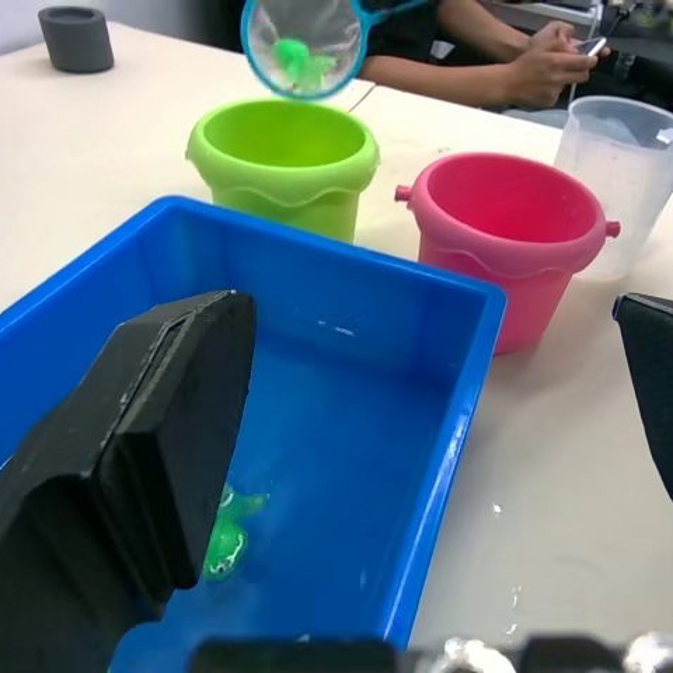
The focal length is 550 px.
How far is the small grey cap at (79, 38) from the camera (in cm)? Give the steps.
Real span ≈ 6.4 cm
Edge pixels: (47, 45), (106, 33)
Apparent span = sqrt((106 - 47)^2 + (45 - 33)^2) = 60 px
Distance = focal length * real span / apparent span = 550 * 6.4 / 60 = 58.7 cm
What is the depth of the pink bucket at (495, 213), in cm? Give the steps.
Real span ≈ 11.1 cm
Edge pixels: (448, 157), (563, 294)
Apparent span = sqrt((563 - 448)^2 + (294 - 157)^2) = 179 px
Distance = focal length * real span / apparent span = 550 * 11.1 / 179 = 34.1 cm
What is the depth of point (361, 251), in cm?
27.7
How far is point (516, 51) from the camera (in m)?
0.93
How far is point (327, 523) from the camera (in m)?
0.24
